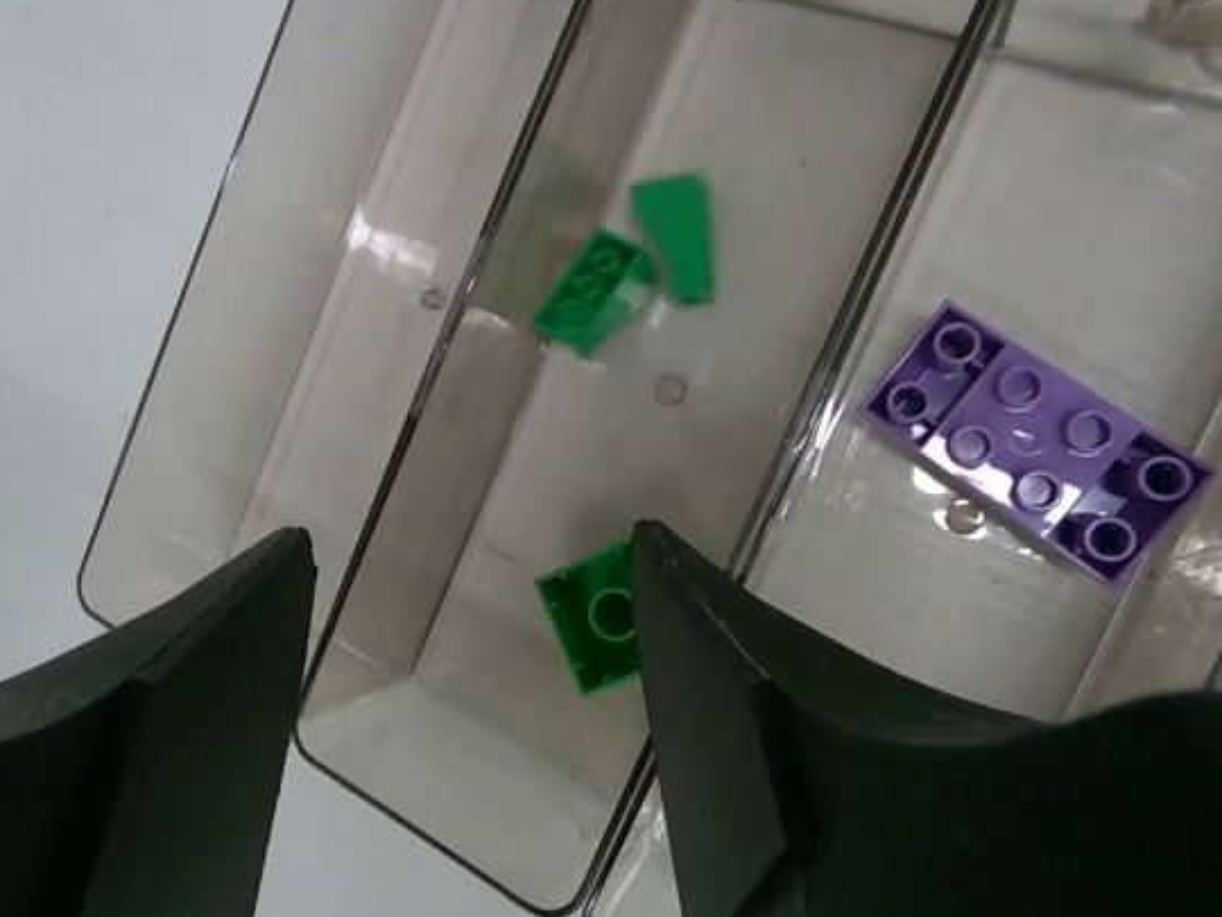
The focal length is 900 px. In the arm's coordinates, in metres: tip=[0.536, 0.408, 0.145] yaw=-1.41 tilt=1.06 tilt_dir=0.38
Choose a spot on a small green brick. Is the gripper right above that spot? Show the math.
Small green brick: at (591, 592)
Where the gripper would land: (600, 548)
Error right in the image ~ -0.003 m
Error up in the image ~ -0.012 m
Image right, in the arm's axes = (cos(yaw), sin(yaw)) = (cos(-1.41), sin(-1.41)) = (0.160, -0.987)
Image up, in the arm's axes = (-sin(yaw), cos(yaw)) = (0.987, 0.160)
Move = error right * image right + error up * image up = -0.003 * (0.160, -0.987) + (-0.012) * (0.987, 0.160) = (-0.012, 0.001) m
Target = tip + move = (0.536, 0.408) + (-0.012, 0.001) = (0.524, 0.409) m
Length of the move = sqrt((-0.012)**2 + 0.001**2) = 0.012 m
Lined up (within 0.02 m)? 0.012 < 0.02, so yes
